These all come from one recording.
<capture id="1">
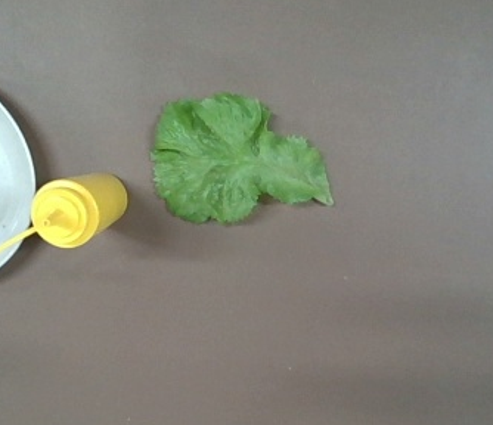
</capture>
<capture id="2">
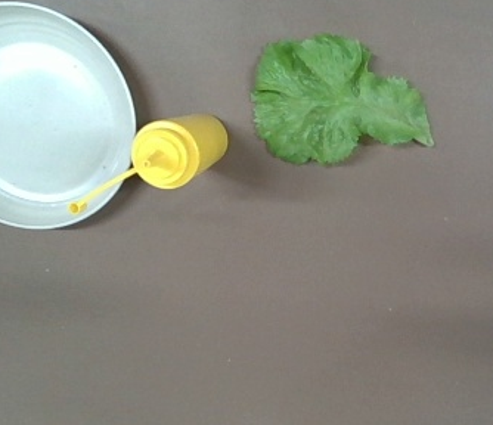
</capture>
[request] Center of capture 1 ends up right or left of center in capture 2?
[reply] right
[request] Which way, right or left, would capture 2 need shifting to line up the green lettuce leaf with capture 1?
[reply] left
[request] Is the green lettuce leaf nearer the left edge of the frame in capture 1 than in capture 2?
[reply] yes
